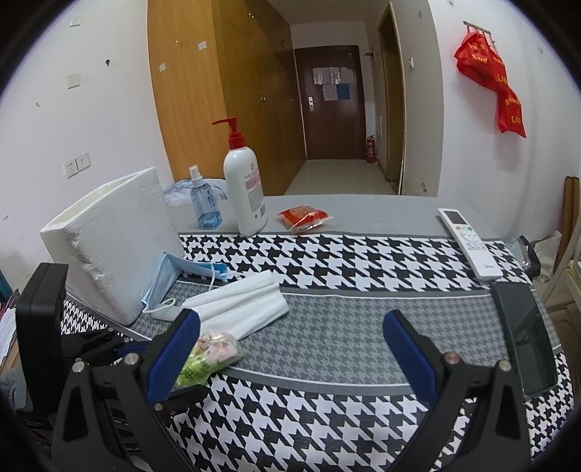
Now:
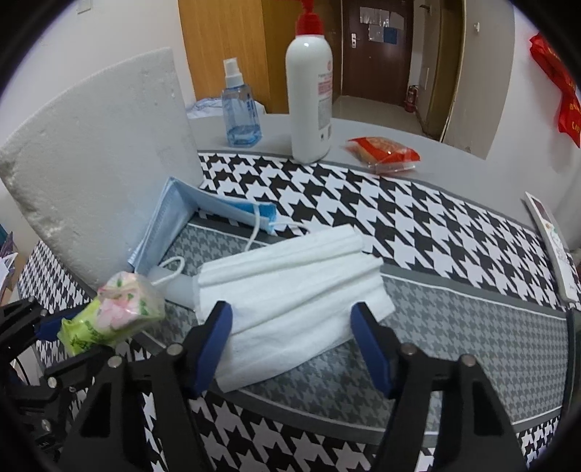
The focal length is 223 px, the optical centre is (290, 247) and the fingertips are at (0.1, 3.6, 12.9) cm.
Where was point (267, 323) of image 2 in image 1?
[217, 320]
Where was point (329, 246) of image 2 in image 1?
[253, 282]
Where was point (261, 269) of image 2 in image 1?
[215, 298]
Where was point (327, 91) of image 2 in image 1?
[253, 185]
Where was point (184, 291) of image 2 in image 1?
[175, 313]
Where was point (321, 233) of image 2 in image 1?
[251, 276]
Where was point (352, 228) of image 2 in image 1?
[270, 271]
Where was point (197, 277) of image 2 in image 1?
[182, 305]
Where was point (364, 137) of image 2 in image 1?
[288, 209]
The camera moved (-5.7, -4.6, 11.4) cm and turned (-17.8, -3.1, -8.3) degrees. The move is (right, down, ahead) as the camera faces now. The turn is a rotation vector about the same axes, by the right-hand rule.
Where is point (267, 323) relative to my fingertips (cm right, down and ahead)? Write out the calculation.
Match in image 1: (217, 320)
Lens distortion: small
Without the rotation = (217, 320) rotated by (17.8, 3.1, 8.3) degrees = (229, 238)
Parallax in y = 238 − 323 = -85 px
Pixels from centre = 238 − 247 = -9 px
Depth = (focal length × move down − pixels from centre × move ahead) / parallax = (223 × (-4.6) − (-9) × 11.4) / (-85) = (-1025.8 − (-102.6)) / (-85) = -923.2 / (-85) = 10.9 cm
Right of the camera ≈ -1.2 cm
Down from the camera ≈ 3.9 cm
Offset = (right, down, depth) − fingertips = (-1.2, 3.9, 10.9) − (0.1, 3.6, 12.9) = (-1.3, 0.3, -2.0) cm
Is that point where the fingertips would close? yes
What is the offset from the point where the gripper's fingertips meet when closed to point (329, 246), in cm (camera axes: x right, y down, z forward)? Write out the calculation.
Match in image 1: (253, 282)
Lens distortion: small
Without the rotation = (253, 282) rotated by (17.8, 3.1, 8.3) degrees = (266, 208)
Parallax in x = 266 − 329 = -63 px
Pixels from centre = 266 − 290 = -24 px
Depth = (focal length × move right − pixels from centre × move ahead) / parallax = (223 × (-5.7) − (-24) × 11.4) / (-63) = (-1271.1 − (-273.6)) / (-63) = -997.5 / (-63) = 15.8 cm
Right of the camera = (x − centre x) × depth / focal length = (329 − 290) × 15.8 / 223 = 2.8 cm
Down from the camera = (y − centre y) × depth / focal length = (246 − 247) × 15.8 / 223 = -0.1 cm
Offset = (right, down, depth) − fingertips = (2.8, -0.1, 15.8) − (0.1, 3.6, 12.9) = (2.7, -3.7, 2.9) cm
Is that point where the fingertips would close? no
